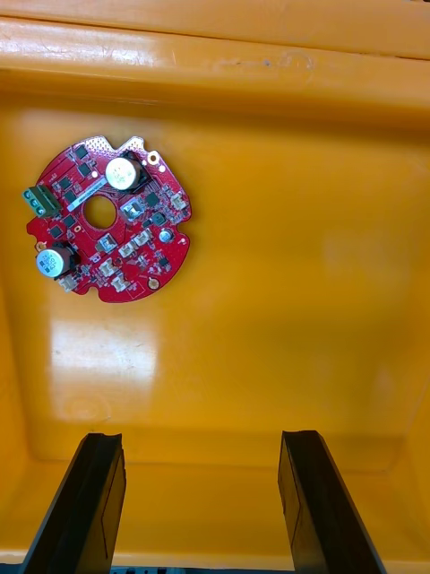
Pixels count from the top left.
Depth estimate for pixel (x=176, y=120), please. I need it in metres. Answer in a sentence.
The camera is separated from pixel (x=176, y=120) by 0.186 m.
is pixel (x=280, y=431) closer than 0.2 m to the camera
Reply YES or NO.
NO.
Looking at this photo, would you say pixel (x=415, y=271) is nearer to the camera than pixel (x=376, y=421)? Reply YES or NO.
YES.
Guess how far pixel (x=395, y=100) is from the lens. I need it in metres. Answer in a sentence.
The estimated depth of pixel (x=395, y=100) from the camera is 0.124 m.
Could you estimate how far pixel (x=54, y=199) is from the camera in metres? Answer in a sentence.
Seen from the camera, pixel (x=54, y=199) lies at a depth of 0.194 m.
Report the depth value at pixel (x=163, y=358). I need it in metres. Answer in a sentence.
Measured from the camera, pixel (x=163, y=358) is 0.246 m away.
